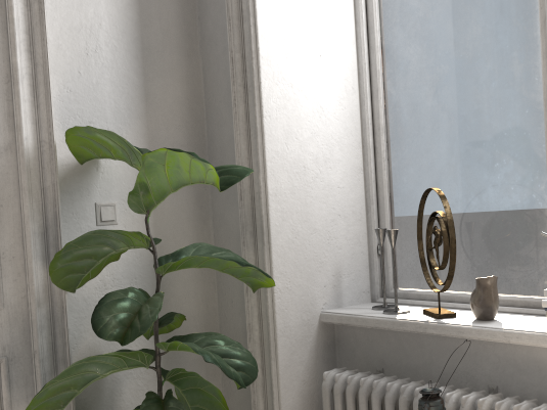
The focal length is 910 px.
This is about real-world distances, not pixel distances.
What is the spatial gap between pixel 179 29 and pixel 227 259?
1.01m

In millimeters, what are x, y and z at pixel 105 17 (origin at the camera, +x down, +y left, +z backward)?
(-650, 580, -3224)

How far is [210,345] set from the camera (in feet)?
9.31

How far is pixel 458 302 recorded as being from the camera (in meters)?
3.12

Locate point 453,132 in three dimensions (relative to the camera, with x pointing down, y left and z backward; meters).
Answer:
(-0.25, -0.63, -3.13)

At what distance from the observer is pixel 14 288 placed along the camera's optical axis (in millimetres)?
3029

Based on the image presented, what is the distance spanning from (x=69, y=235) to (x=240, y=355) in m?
0.75

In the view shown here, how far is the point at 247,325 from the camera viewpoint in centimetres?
323

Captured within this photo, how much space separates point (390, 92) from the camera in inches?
133

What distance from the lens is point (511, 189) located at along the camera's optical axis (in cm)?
294

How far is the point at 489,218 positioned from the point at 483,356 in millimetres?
500

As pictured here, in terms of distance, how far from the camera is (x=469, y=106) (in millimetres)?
3064

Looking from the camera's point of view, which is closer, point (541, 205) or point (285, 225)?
point (541, 205)

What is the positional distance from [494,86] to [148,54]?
48.7 inches

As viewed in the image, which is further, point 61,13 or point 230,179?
point 61,13

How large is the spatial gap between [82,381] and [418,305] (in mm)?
1198

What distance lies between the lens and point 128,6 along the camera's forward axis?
10.8 feet

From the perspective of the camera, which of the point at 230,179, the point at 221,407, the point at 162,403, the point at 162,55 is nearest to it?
the point at 230,179

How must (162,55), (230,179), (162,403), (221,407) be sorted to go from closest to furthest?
(230,179)
(162,403)
(221,407)
(162,55)

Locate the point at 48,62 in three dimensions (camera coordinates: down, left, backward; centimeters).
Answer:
(-46, 73, -304)

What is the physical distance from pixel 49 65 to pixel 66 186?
0.40 metres

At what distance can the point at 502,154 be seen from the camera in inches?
117

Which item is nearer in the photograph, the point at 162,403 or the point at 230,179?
the point at 230,179
